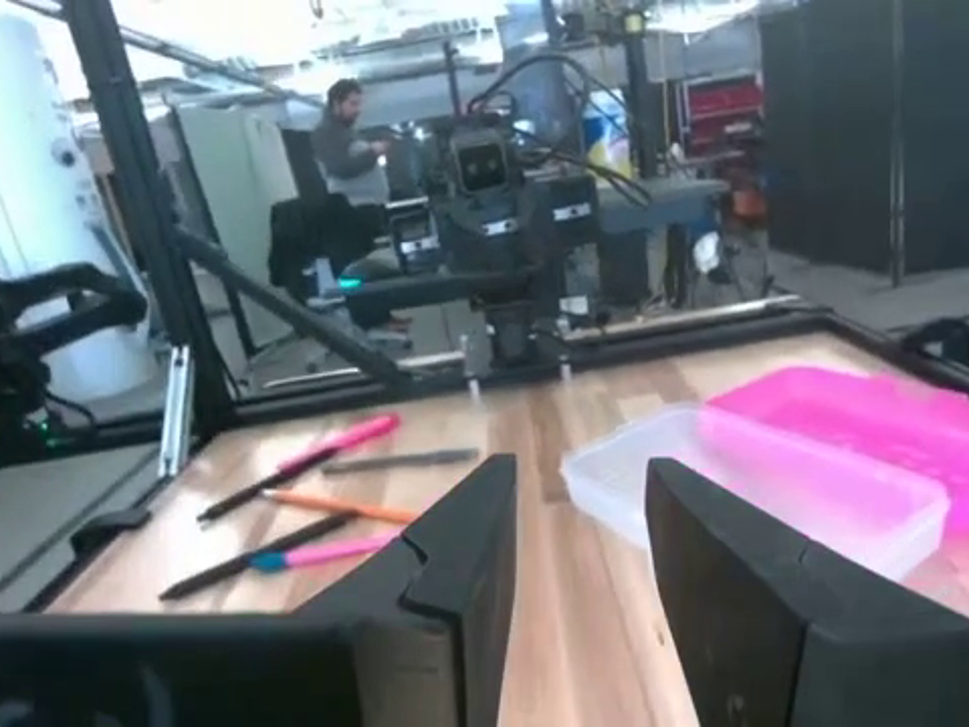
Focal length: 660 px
(1) Which way, up or down in its own camera frame, should the end effector shift to point directly at the pink pencil located at (309,554)?
Solution: down
(2) How far sideways must you move the gripper to be aligned with the pink pencil located at (309,554)?
Solution: 162 mm left
(3) What's the camera's distance to the pink pencil located at (309,554)?
Solution: 470 mm
